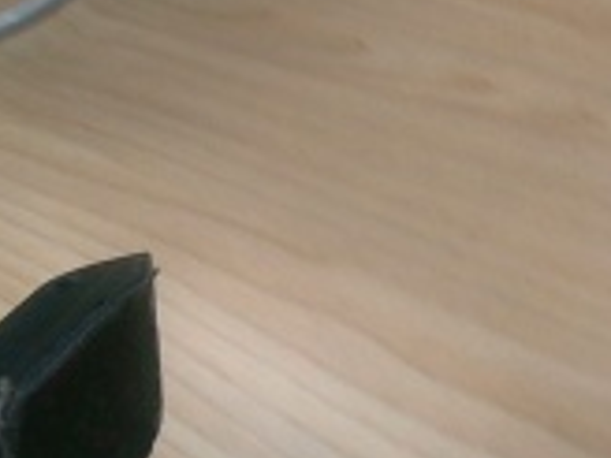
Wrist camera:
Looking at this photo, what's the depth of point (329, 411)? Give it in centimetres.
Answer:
18.0 cm
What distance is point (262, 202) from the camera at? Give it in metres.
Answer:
0.234 m
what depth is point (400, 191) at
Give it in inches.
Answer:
9.2 in
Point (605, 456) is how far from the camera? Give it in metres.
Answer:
0.166 m
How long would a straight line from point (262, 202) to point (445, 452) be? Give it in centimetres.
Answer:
9.4 cm
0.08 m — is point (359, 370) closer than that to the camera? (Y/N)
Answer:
N
